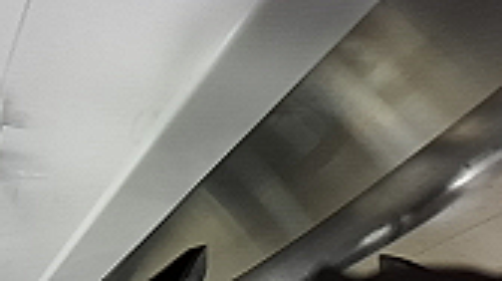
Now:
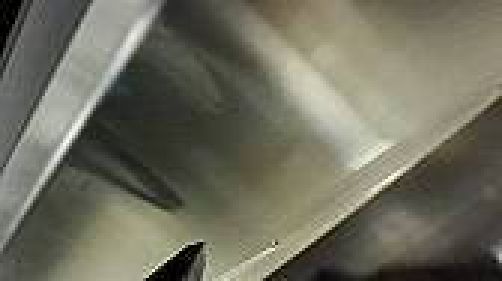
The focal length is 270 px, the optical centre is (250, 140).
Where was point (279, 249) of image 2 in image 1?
out of view
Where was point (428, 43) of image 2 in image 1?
out of view
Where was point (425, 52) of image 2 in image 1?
out of view
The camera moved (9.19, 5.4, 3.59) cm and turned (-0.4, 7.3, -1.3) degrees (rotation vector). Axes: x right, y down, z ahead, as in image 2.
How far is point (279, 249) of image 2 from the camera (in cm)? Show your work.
In image 1: out of view, so can't triangulate
Estimated depth ≈ 15.5 cm
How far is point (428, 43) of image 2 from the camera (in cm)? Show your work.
In image 1: out of view, so can't triangulate
Estimated depth ≈ 9.1 cm
